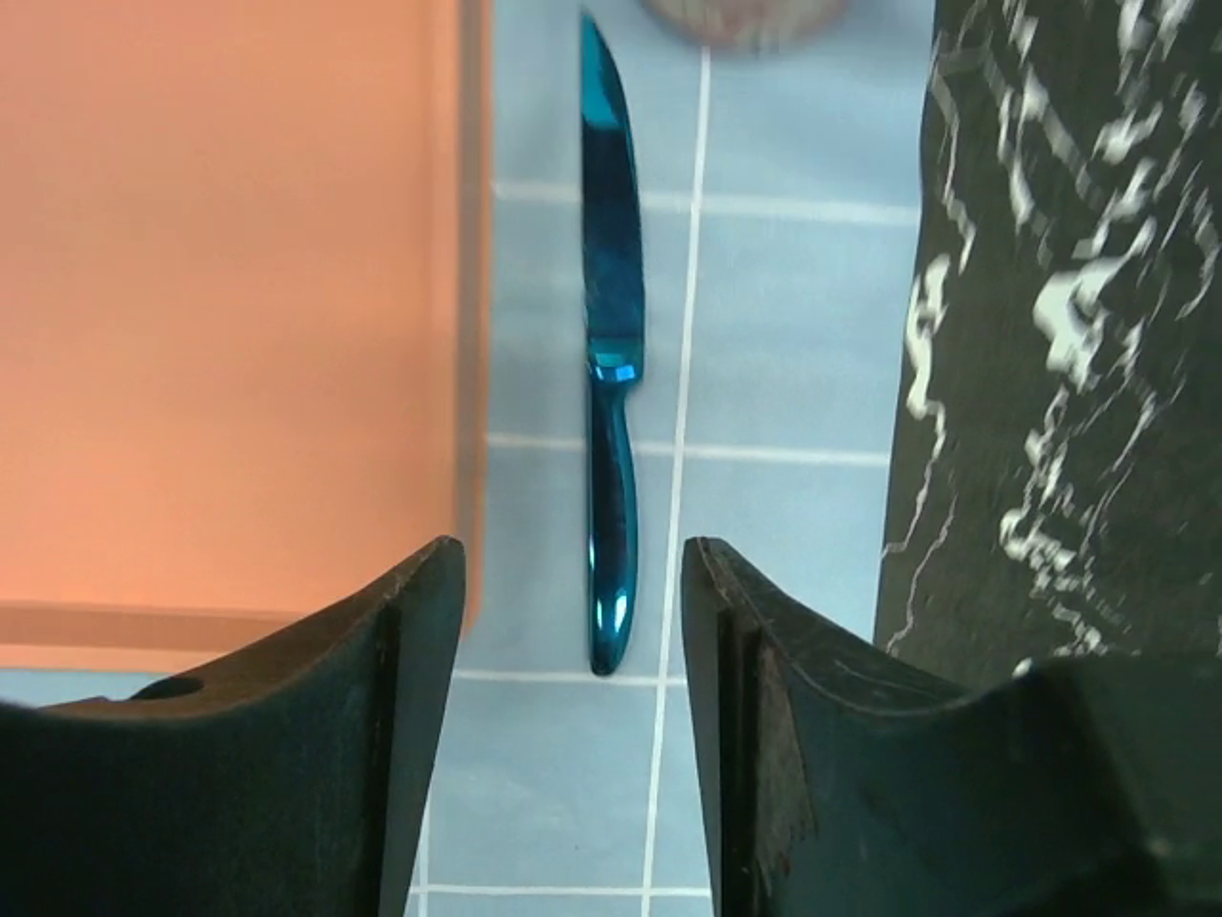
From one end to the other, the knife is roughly 202 mm.
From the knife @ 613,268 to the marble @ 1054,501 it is 178 mm.
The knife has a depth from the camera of 246 mm.
